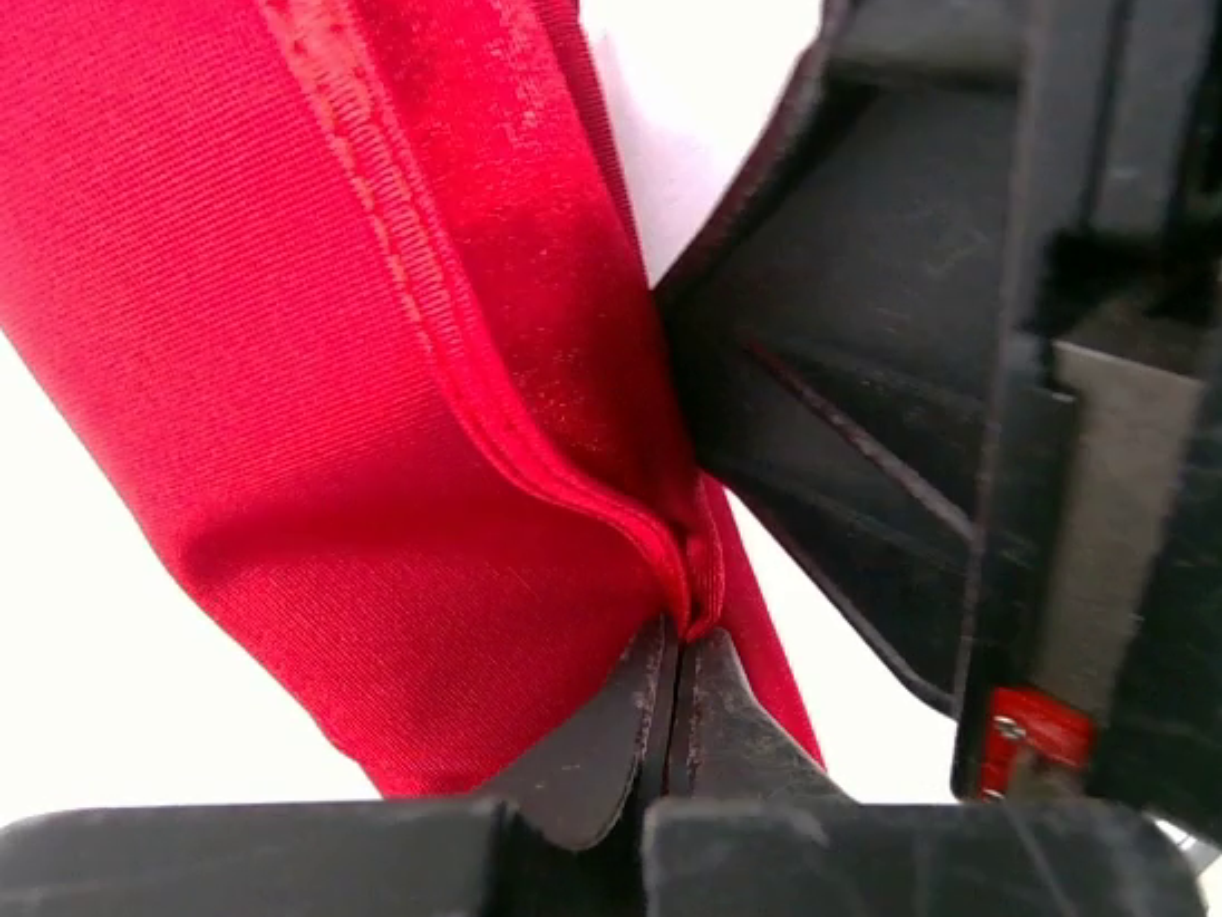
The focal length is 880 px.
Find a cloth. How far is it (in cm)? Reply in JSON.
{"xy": [324, 295], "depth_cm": 10.2}
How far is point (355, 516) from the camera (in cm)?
11.6
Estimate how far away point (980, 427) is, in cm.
8.2
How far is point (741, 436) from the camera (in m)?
0.116
